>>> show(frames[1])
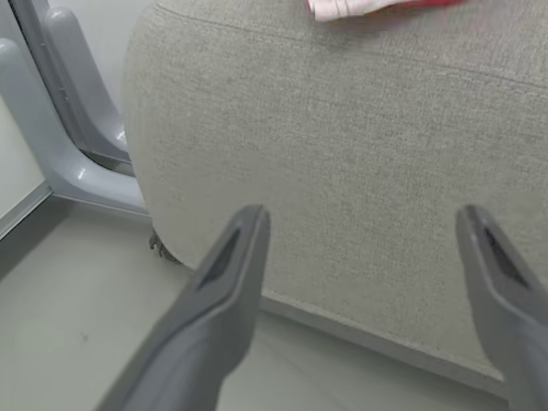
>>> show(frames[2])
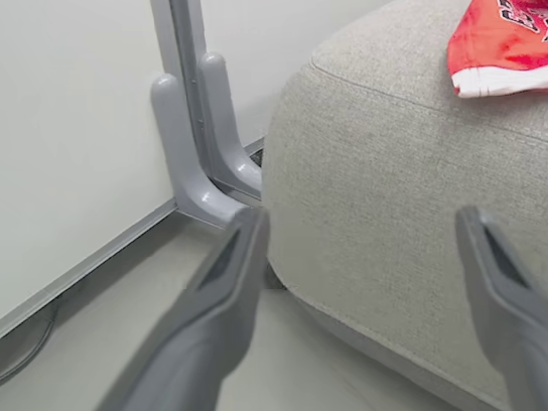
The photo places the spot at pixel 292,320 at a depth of twenty-four inches.
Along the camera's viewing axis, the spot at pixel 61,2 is nineteen inches out.
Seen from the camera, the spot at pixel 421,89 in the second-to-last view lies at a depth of ten inches.
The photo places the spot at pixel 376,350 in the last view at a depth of eighteen inches.
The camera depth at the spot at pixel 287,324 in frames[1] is twenty-one inches.
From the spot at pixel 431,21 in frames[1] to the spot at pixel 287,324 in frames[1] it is fourteen inches.
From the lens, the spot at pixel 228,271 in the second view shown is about four inches away.
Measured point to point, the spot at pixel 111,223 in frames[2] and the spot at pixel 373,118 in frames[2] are fifteen inches apart.
